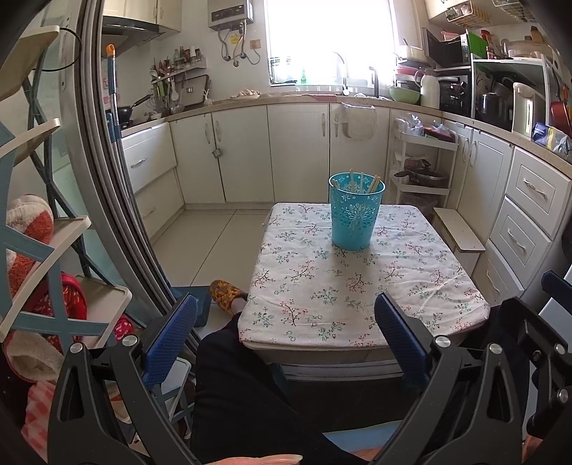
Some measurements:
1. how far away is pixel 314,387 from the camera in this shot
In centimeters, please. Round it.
~59 cm
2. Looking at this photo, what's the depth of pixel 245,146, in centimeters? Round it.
~132 cm
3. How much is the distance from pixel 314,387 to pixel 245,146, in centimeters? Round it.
~133 cm
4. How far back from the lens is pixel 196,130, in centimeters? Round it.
~127 cm
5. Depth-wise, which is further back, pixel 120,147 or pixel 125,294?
pixel 120,147
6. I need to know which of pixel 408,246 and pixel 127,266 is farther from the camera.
pixel 408,246
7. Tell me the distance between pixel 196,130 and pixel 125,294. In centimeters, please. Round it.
~127 cm
